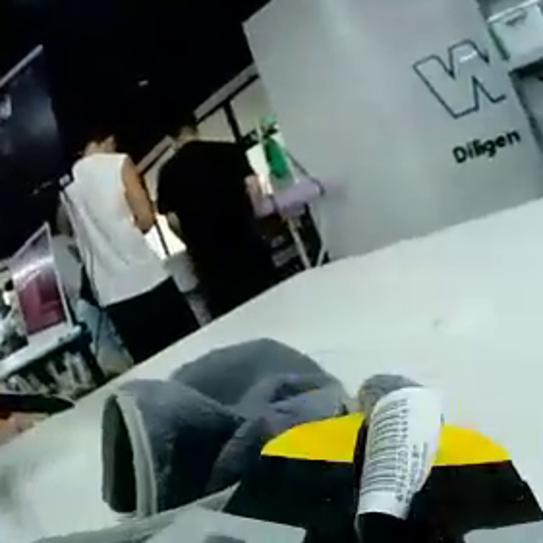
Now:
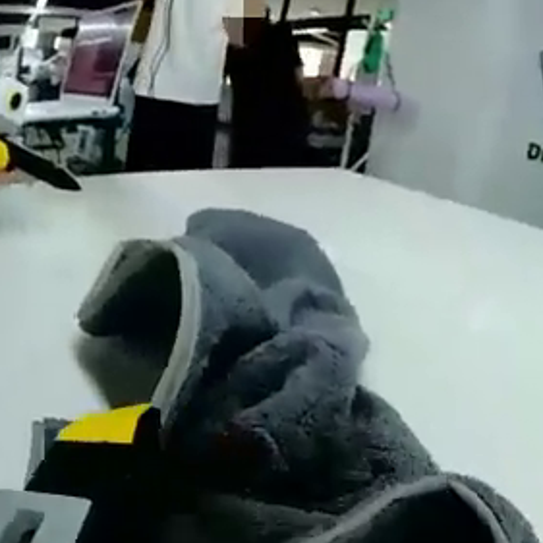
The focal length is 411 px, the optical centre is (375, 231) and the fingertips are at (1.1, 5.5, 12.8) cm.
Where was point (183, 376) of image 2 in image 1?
[154, 493]
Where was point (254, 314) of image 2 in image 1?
[210, 416]
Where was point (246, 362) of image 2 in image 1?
[220, 462]
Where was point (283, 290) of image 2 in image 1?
[255, 394]
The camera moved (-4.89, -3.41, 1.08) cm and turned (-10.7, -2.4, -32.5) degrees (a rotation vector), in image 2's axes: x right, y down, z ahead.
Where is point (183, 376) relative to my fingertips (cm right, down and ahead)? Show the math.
In image 1: (154, 493)
Lens distortion: too large to triangulate
Depth ~ 13.3 cm
Right of the camera ~ -7.1 cm
Down from the camera ~ 5.3 cm
From the fingertips = (right, down, depth) - fingertips = (-7.1, 5.3, 13.3) - (1.1, 5.5, 12.8) = (-8.2, -0.2, 0.5) cm
Between the fingers? no
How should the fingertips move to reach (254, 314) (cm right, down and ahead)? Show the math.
In image 1: (210, 416)
Lens distortion: too large to triangulate
Depth ~ 18.6 cm
Right of the camera ~ -5.8 cm
Down from the camera ~ 3.9 cm
From the fingertips = (right, down, depth) - fingertips = (-5.8, 3.9, 18.6) - (1.1, 5.5, 12.8) = (-6.9, -1.6, 5.8) cm
Between the fingers? no
